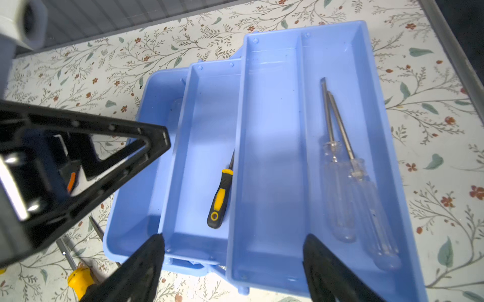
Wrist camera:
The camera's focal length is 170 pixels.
- Suppose the long screwdriver near [375, 235] and the yellow-handled screwdriver near [220, 199] were shifted, keeping their distances from the camera, so it looked straight through both. Which would be in front, the long screwdriver near [375, 235] or the yellow-handled screwdriver near [220, 199]?
- The long screwdriver.
- A person stands in front of the camera, facing it. Which of their hands, right or left, is nearer to the long screwdriver near [375, 235]?
- Left.
- With focus locked on the long screwdriver near [375, 235], does the yellow-handled screwdriver near [220, 199] sit in front of the focus or behind the focus?
- Behind the focus.
- If some code reports x(the yellow-handled screwdriver near [220, 199]) < x(the long screwdriver near [375, 235]) for this photo, which way across the image, right or left, does its x-axis run?
- Right.
